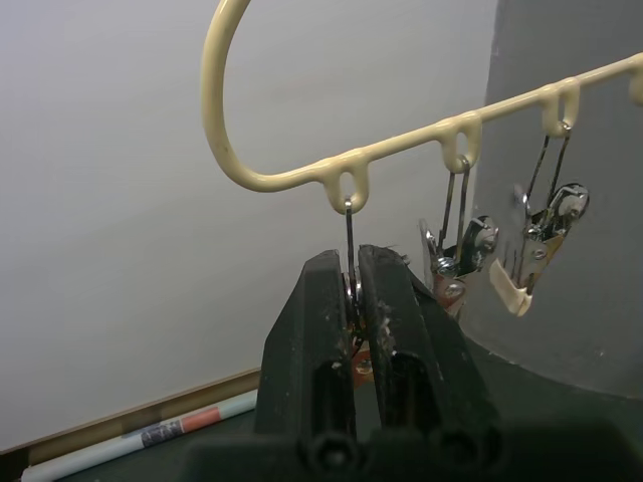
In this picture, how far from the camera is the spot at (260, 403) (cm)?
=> roughly 6.4cm
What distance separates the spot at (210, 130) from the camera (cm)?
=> roughly 9.7cm
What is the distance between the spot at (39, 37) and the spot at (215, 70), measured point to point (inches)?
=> roughly 27.1in
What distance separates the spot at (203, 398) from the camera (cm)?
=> roughly 99.5cm
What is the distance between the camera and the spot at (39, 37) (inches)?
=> roughly 23.0in
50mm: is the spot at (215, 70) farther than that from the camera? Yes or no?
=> yes
